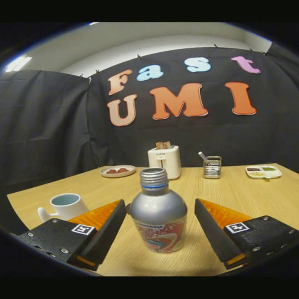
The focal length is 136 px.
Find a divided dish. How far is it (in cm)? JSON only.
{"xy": [263, 171], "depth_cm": 48.0}
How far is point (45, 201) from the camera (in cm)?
36.9
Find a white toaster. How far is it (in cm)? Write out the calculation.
Position in the image: (165, 161)
Edges: (149, 165), (180, 161)
Size in the image = √((180 - 149)² + (165 - 161)²) = 31 px
Real size ≈ 14.4 cm
Distance = focal length × real size / size in the image = 136 × 14.4 / 31 = 63.2 cm
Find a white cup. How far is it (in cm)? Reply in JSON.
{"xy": [65, 206], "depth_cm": 21.9}
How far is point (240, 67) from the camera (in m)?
0.616
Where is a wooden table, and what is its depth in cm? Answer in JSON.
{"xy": [259, 199], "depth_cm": 29.9}
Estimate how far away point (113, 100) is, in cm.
103.2
